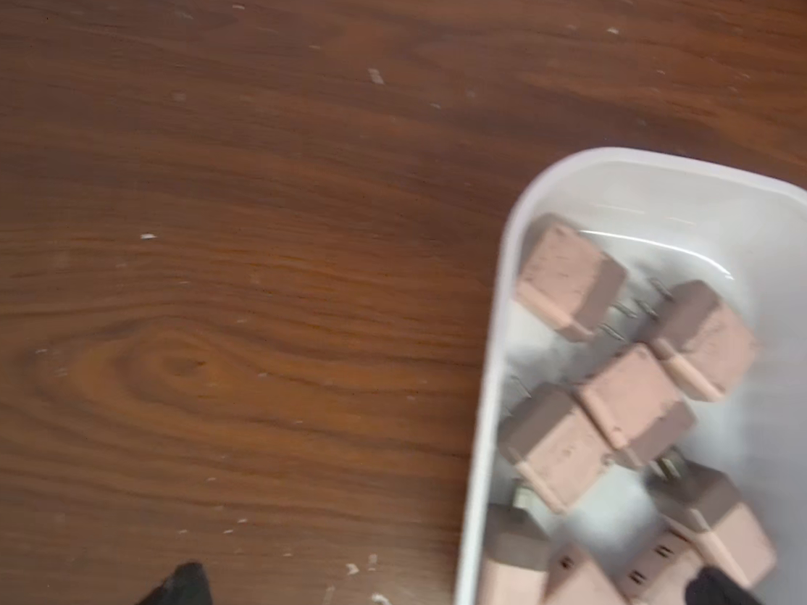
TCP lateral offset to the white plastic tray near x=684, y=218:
right 13 centimetres
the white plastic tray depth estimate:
26 centimetres
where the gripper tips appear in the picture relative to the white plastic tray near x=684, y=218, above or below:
below
